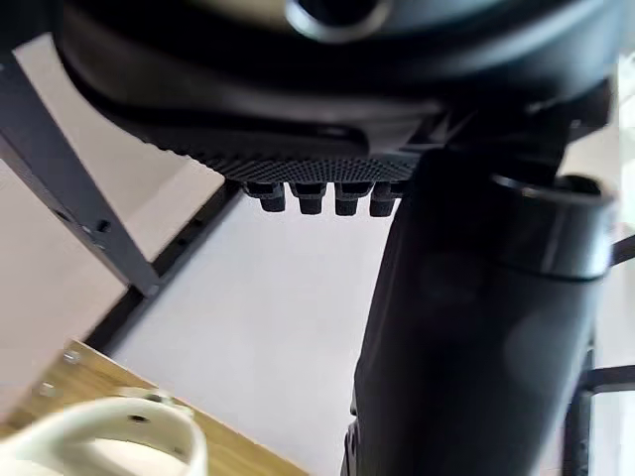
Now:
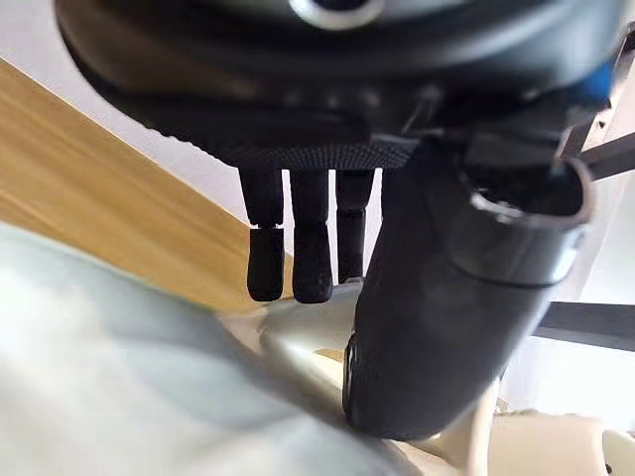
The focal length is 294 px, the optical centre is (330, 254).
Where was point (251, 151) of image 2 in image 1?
on the gripper
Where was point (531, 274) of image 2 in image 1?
on the gripper
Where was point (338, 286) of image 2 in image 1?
out of view
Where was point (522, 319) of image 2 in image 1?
on the gripper
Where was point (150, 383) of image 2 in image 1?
out of view
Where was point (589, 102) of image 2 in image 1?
on the gripper
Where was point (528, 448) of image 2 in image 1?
out of view
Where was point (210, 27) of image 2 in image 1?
on the gripper
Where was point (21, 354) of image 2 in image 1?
out of view
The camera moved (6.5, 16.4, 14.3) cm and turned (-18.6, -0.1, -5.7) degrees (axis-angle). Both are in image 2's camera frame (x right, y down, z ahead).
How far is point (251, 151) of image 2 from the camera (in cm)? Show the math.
In image 1: it moves with the camera, so can't triangulate
Estimated depth ≈ 6.2 cm
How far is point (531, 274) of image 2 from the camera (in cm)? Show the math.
In image 1: it moves with the camera, so can't triangulate
Estimated depth ≈ 4.7 cm
